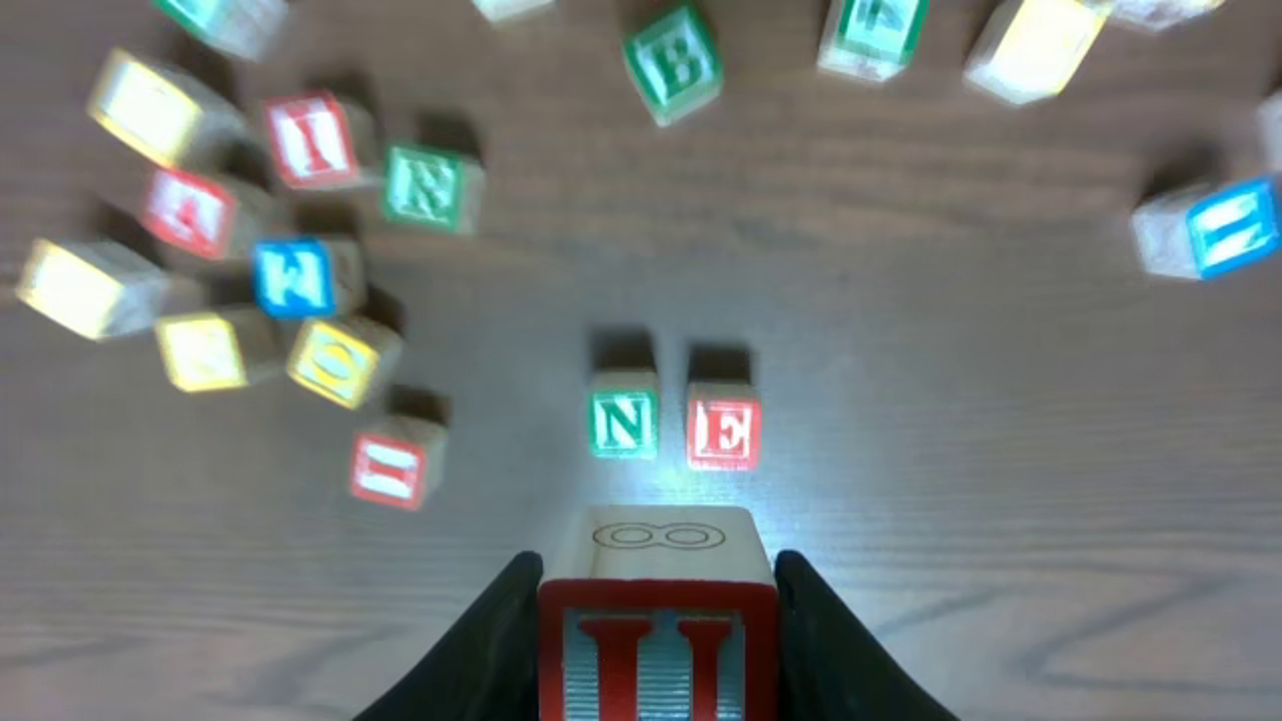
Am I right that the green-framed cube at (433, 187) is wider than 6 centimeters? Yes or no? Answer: no
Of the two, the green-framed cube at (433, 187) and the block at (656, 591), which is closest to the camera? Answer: the block
